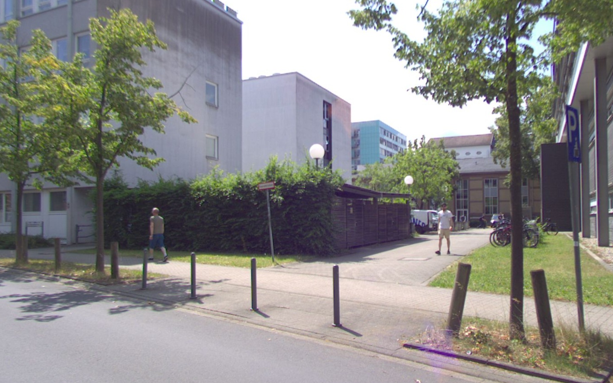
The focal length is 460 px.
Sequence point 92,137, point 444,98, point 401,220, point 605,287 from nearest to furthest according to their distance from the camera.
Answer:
1. point 444,98
2. point 605,287
3. point 92,137
4. point 401,220

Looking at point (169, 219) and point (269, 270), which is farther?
point (169, 219)

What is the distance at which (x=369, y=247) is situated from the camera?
2023 cm

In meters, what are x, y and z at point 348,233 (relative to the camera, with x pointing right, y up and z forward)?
(1.77, -1.70, 18.81)

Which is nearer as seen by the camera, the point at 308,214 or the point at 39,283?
the point at 39,283

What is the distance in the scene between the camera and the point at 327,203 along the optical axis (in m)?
16.3

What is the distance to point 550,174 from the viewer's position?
34.4 metres

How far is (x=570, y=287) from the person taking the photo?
8.10 meters

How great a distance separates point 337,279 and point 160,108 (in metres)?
5.84

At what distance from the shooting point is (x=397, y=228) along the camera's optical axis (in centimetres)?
2511

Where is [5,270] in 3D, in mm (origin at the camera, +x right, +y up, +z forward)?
(-8635, -2219, 13770)

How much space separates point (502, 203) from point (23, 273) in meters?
62.4

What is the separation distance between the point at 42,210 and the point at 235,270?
732 inches

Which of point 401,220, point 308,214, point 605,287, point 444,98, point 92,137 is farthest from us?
point 401,220

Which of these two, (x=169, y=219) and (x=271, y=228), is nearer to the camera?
(x=271, y=228)

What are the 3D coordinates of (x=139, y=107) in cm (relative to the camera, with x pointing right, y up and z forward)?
(-427, 209, 1214)

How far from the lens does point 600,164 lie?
21.5 meters

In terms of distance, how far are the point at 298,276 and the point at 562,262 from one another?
7.20 meters

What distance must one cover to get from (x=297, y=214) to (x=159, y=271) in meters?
5.29

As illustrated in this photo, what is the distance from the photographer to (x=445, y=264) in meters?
12.1

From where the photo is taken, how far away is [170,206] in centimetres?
1895

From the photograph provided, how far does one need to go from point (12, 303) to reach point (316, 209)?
9.42 meters

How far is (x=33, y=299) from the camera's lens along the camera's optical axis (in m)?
8.66
